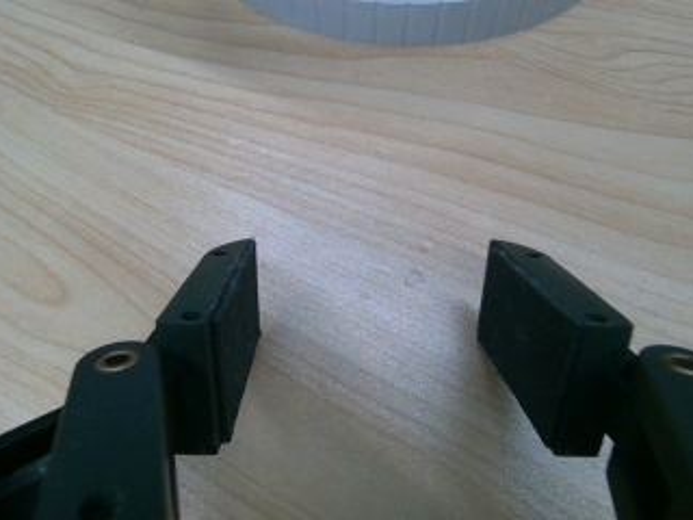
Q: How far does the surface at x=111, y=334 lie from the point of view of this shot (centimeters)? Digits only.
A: 11.0
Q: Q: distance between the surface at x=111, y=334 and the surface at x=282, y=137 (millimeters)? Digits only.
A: 72
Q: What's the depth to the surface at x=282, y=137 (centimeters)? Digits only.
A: 14.0
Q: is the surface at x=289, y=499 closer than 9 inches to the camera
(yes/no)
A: yes
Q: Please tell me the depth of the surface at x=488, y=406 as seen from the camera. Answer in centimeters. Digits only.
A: 10.1
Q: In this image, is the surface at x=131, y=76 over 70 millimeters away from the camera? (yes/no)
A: yes
